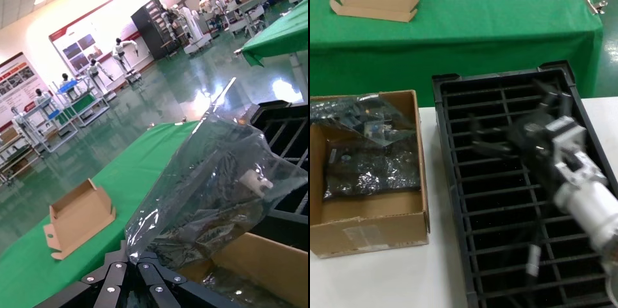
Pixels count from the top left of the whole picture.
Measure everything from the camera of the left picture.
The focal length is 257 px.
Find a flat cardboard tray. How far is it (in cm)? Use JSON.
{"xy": [78, 218], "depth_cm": 107.0}
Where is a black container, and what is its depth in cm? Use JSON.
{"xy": [297, 127], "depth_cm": 55.5}
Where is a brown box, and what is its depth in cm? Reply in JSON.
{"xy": [281, 267], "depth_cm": 34.5}
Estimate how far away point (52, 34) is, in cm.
853.2
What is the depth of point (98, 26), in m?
9.10
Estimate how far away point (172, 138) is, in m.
1.26
